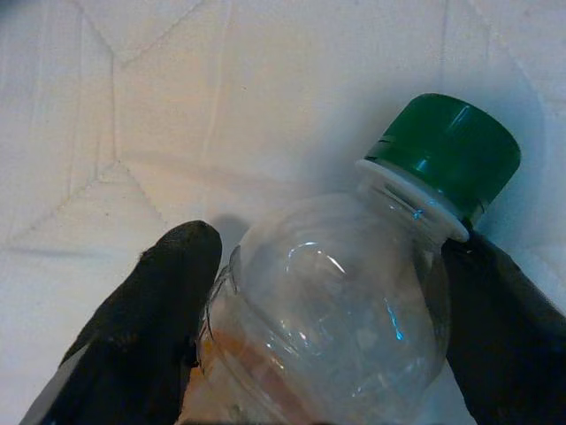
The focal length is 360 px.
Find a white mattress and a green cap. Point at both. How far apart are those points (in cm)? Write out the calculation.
White mattress: at (217, 111), depth ≈ 12.2 cm
Green cap: at (443, 141), depth ≈ 7.7 cm
Difference across the image ≈ 6.0 cm
Depth difference = 12.2 - 7.7 = 4.5 cm
Straight-line distance = √(difference across the image² + depth difference²) = √(6.0² + 4.5²) = 7.5 cm
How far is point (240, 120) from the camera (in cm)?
12.1
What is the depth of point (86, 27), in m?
0.135
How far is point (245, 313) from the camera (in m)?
0.082
